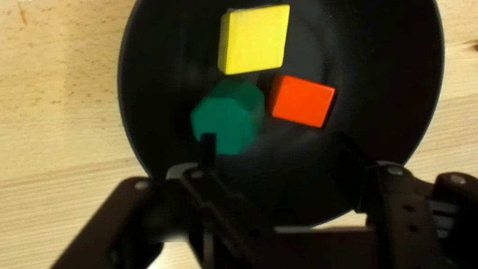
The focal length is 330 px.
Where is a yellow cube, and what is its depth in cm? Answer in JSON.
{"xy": [255, 40], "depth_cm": 18.1}
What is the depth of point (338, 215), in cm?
20.0
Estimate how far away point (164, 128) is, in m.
0.201
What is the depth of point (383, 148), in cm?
20.9
